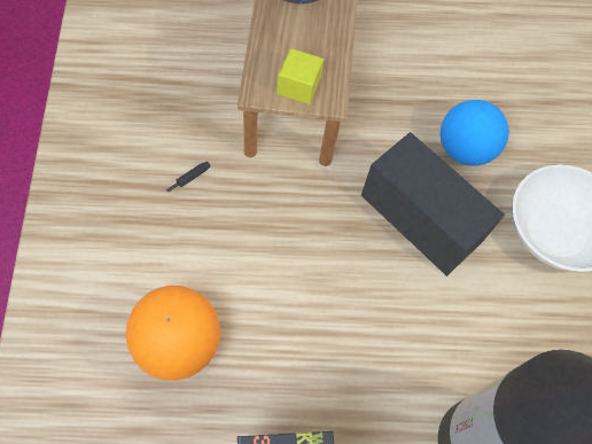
what depth is the box at column 429, row 203 at
Report lengths in cm. Answer in JSON. -> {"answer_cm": 62.7}
Please tell me the depth of the bowl at column 570, row 218 as seen from the camera. Report lengths in cm. Answer in JSON. -> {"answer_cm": 70.2}
delta depth the ball at column 474, row 132 vs the bottle at column 563, row 414, in cm? Answer in JSON. -> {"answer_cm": 26.3}
Report the depth value at the spot at pixel column 296, row 437. Report lengths in cm. Answer in JSON. -> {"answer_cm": 44.0}
Camera-to-spot at pixel column 410, row 297 range, in cm? Answer in JSON. -> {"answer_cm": 66.1}
